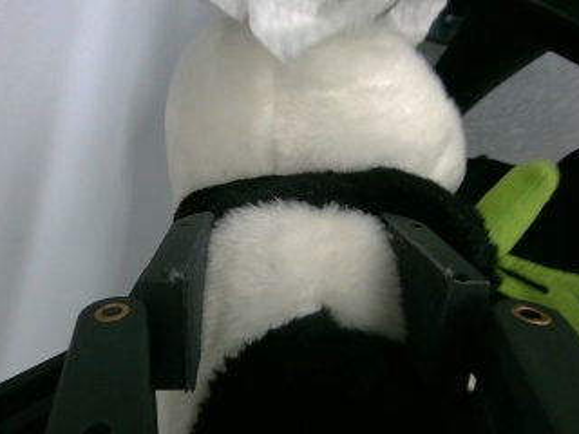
[request] Depth of the spot at pixel (218, 241) from the viewer? Tell me briefly.
[reply] It's 0.10 meters away.
[request] please estimate depth for the spot at pixel (370, 290)
Tell me briefly.
[reply] About 0.09 meters.
[request] depth from camera for the spot at pixel (321, 122)
Tell me briefly.
[reply] About 0.14 meters from the camera.
[request] Compute the depth of the spot at pixel (321, 349) in camera coordinates. Tell me briefly.
[reply] The camera is 0.08 meters from the spot at pixel (321, 349).
[request] I need to know if the spot at pixel (295, 232) is closer than 0.04 meters to the camera. Answer yes or no.
[reply] no
